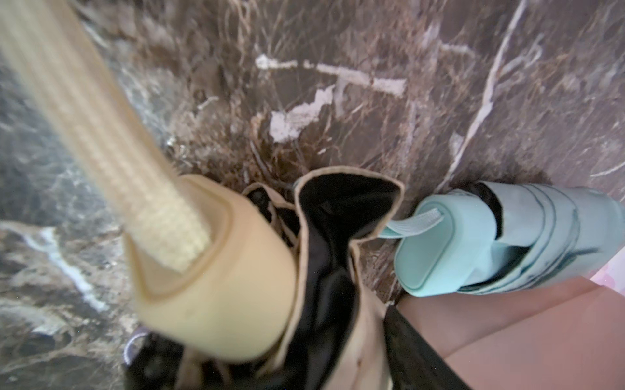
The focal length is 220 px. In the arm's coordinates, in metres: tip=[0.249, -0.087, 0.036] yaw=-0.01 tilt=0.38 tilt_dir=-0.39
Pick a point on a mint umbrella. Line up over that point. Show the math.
Mint umbrella: at (473, 243)
Where the gripper would land: (289, 273)
Gap right in the image ≈ 0.078 m
Gap up in the image ≈ 0.022 m
Image right, in the arm's axes = (cos(yaw), sin(yaw)) = (cos(-0.01), sin(-0.01)) = (1.000, -0.010)
Image up, in the arm's axes = (-sin(yaw), cos(yaw)) = (0.010, 1.000)
Move = gap right × image right + gap up × image up = 0.078 × (1.000, -0.010) + 0.022 × (0.010, 1.000) = (0.078, 0.021) m
Goal = tip + move = (0.249, -0.087) + (0.078, 0.021) = (0.327, -0.066) m
Length of the move = √(0.078² + 0.021²) = 0.081 m
Lined up already (within 0.02 m)? 0.081 ≥ 0.02, so no
